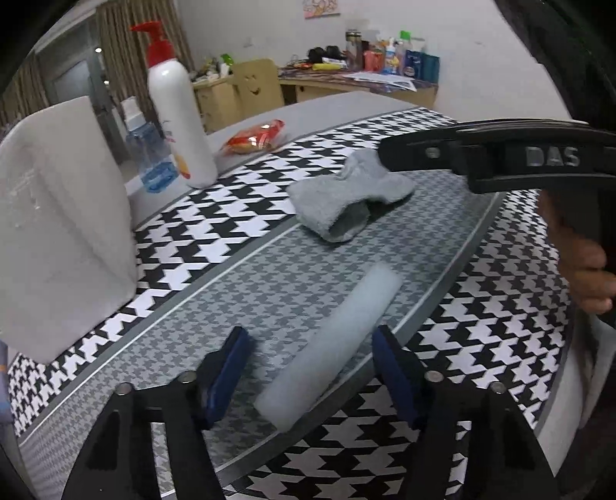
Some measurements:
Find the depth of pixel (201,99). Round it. Roughly 134 centimeters from the viewpoint.
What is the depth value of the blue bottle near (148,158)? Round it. I'd say 21 centimeters.
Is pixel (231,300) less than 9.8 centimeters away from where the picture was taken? No
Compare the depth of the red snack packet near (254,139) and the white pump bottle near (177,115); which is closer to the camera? It looks like the white pump bottle is nearer.
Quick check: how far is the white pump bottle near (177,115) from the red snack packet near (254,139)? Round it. That's roughly 11 centimeters.
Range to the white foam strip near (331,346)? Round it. Approximately 11 centimeters.
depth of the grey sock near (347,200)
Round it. It's about 14 centimeters away.
